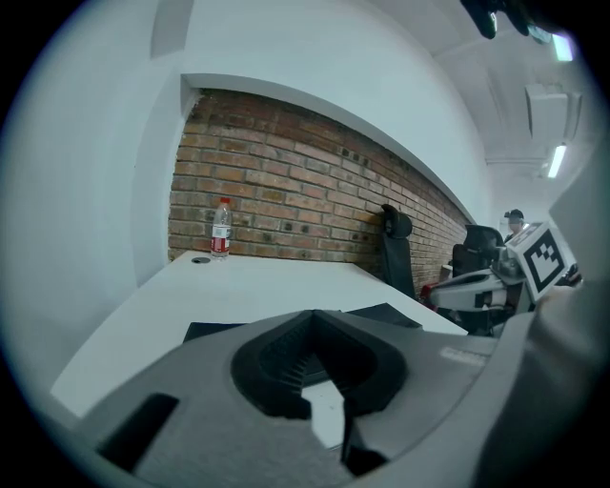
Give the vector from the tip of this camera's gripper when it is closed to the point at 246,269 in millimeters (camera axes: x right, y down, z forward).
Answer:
(-218, 38, 349)

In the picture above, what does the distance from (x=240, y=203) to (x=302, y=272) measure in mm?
364

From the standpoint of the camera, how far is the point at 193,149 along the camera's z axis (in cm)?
41.8

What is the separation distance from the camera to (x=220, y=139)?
44.7 cm

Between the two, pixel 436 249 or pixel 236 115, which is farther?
pixel 436 249

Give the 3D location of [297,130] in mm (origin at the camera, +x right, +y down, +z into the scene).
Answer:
(-48, -492, 539)

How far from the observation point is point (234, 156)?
484 millimetres

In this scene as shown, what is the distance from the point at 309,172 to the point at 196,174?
0.464m

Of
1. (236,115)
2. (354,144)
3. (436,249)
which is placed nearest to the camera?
(236,115)

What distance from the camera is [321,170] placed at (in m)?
0.616

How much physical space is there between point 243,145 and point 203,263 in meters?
0.474

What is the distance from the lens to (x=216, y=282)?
1.109 ft

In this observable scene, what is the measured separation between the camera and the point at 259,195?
21.69 inches

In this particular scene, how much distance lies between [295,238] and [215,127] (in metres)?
0.587

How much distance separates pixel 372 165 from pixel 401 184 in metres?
0.284

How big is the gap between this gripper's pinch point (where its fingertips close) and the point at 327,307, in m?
0.253

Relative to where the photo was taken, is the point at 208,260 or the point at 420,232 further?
the point at 420,232

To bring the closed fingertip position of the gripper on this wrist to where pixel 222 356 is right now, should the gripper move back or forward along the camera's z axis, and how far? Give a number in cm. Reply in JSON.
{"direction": "back", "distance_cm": 6.2}

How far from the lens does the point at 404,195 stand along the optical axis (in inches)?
33.12

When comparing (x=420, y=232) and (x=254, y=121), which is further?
(x=420, y=232)

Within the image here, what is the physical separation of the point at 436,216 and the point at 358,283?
1.181 m

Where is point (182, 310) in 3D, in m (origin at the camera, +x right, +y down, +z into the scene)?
(-0.244, 0.132, 0.211)

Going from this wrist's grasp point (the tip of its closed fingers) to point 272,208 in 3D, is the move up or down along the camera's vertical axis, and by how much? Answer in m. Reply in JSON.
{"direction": "up", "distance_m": 0.194}

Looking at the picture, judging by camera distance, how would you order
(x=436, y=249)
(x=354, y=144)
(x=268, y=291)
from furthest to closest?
1. (x=436, y=249)
2. (x=354, y=144)
3. (x=268, y=291)

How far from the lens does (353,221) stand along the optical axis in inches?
28.68

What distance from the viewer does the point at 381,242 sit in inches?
21.73

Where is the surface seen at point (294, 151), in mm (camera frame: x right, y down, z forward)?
(-63, -391, 557)
